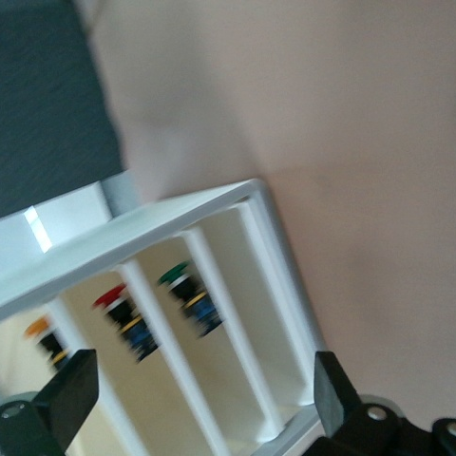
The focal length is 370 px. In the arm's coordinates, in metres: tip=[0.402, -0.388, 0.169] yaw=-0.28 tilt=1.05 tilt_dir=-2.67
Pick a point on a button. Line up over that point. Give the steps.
Button: at (44, 334)
Going straight down, the gripper lands at: (419, 212)
Gap right in the image ≈ -0.190 m
Gap up in the image ≈ -0.140 m
Image right, in the arm's axes = (cos(yaw), sin(yaw)) = (cos(-0.28), sin(-0.28)) = (0.961, -0.276)
Image up, in the arm's axes = (-sin(yaw), cos(yaw)) = (0.276, 0.961)
Move = gap right × image right + gap up × image up = -0.190 × (0.961, -0.276) + (-0.140) × (0.276, 0.961) = (-0.221, -0.082) m
Goal = tip + move = (0.402, -0.388) + (-0.221, -0.082) = (0.181, -0.470) m
Distance to move = √((-0.221)² + (-0.082)²) = 0.236 m
Lined up already (within 0.02 m)? 0.236 ≥ 0.02, so no
